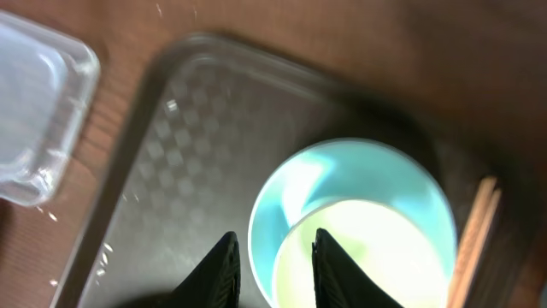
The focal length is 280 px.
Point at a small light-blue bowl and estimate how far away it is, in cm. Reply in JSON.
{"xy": [343, 171], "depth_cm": 17.9}
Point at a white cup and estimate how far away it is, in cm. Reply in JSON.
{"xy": [375, 256], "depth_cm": 12.4}
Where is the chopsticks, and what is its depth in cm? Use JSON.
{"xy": [479, 213], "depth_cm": 19.9}
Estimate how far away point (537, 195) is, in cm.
20.3
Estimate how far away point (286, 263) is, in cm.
12.6
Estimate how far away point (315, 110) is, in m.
0.216
